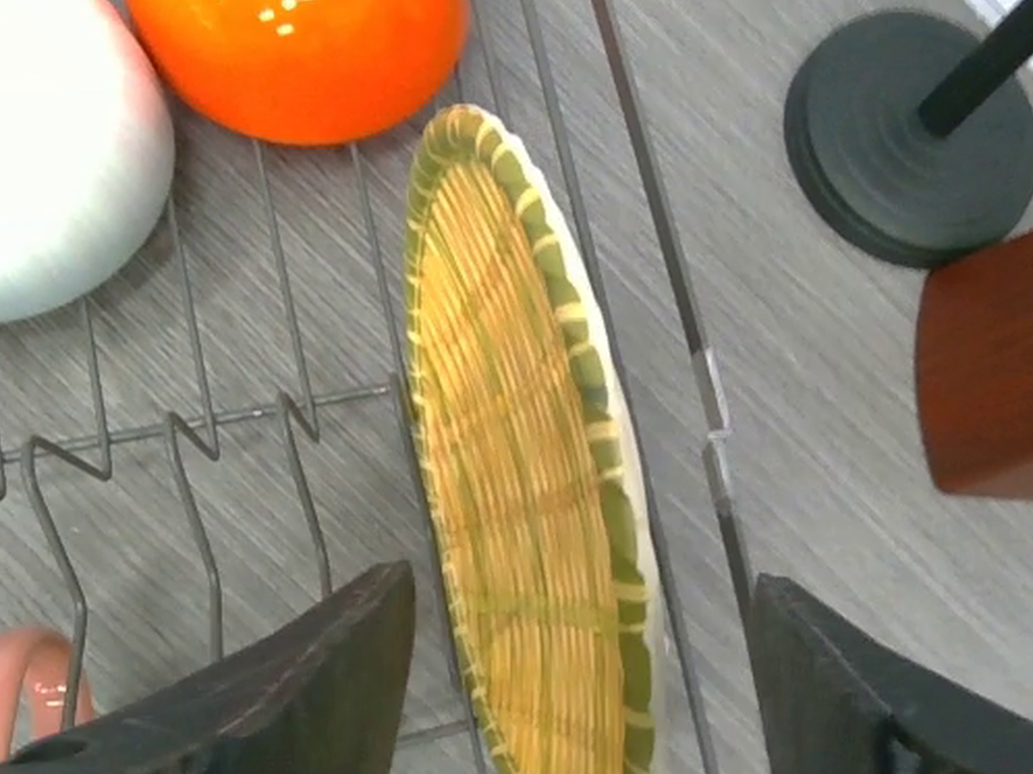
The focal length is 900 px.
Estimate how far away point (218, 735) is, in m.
0.079
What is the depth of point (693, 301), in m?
0.338
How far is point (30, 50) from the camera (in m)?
0.228
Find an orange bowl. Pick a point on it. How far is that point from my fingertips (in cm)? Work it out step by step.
Where the fingertips would meet: pixel (575, 590), depth ≈ 14.9 cm
Orange bowl: pixel (312, 65), depth ≈ 26.7 cm
Forward = object depth - fingertip depth = 26.7 - 14.9 = 11.8 cm
Right of the fingertips ≈ -8.1 cm
Down from the fingertips ≈ -14.4 cm
Total distance = √(forward² + right² + down²) = √(11.8² + (-8.1)² + (-14.4)²) = 20.3 cm
